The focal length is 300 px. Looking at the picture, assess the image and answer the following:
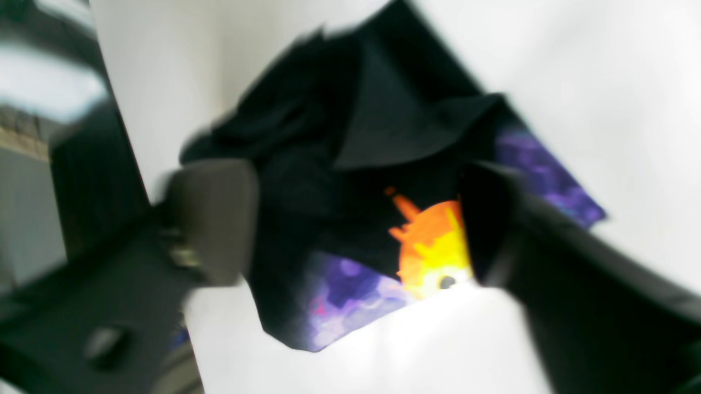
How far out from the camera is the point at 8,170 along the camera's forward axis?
4.898 feet

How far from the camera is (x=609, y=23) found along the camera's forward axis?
0.792 ft

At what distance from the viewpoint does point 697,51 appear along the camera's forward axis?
0.739 feet

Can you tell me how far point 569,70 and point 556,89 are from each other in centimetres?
1.9

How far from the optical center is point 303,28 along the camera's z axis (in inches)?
11.75

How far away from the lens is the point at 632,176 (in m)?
0.224

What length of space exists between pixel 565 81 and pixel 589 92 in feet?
0.065

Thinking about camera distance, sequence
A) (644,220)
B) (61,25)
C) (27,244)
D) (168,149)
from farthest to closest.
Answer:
1. (27,244)
2. (61,25)
3. (168,149)
4. (644,220)

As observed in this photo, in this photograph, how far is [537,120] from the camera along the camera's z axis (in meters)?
0.243

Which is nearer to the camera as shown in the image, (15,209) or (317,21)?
(317,21)

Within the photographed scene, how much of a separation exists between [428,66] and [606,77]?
0.460ft

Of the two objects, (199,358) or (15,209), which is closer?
(199,358)

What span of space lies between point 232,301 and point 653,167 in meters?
0.362

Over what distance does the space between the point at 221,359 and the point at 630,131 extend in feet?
1.293

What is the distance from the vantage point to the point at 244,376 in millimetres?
271

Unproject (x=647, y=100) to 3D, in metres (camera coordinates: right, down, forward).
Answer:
(0.231, -0.076, 0.230)

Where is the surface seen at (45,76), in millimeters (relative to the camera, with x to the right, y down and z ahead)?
(-744, -295, 716)

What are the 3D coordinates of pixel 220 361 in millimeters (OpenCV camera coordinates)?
(-121, 152, 276)

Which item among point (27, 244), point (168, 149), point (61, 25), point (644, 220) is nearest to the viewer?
point (644, 220)

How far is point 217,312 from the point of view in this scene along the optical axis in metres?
0.279

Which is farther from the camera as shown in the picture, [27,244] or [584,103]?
[27,244]

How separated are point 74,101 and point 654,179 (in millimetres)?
1148

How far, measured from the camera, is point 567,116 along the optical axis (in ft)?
0.787
